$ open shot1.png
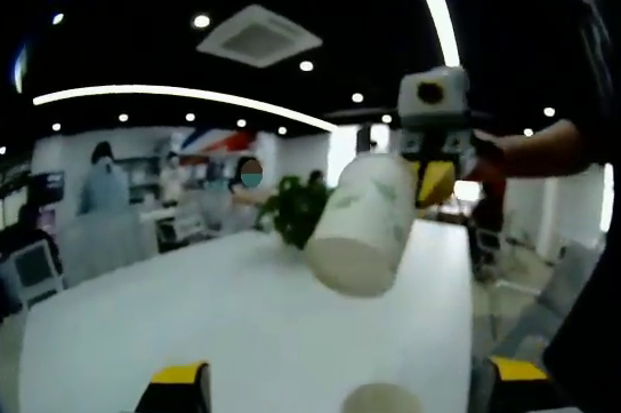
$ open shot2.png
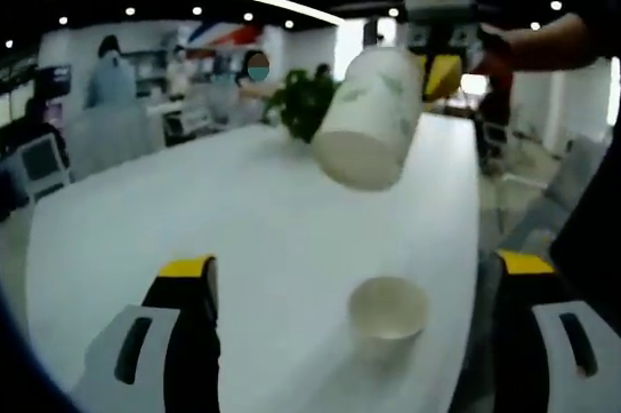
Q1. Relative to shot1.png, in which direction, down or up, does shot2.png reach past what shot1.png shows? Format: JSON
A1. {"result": "down"}

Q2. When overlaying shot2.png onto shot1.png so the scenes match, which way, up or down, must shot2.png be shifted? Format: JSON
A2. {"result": "down"}

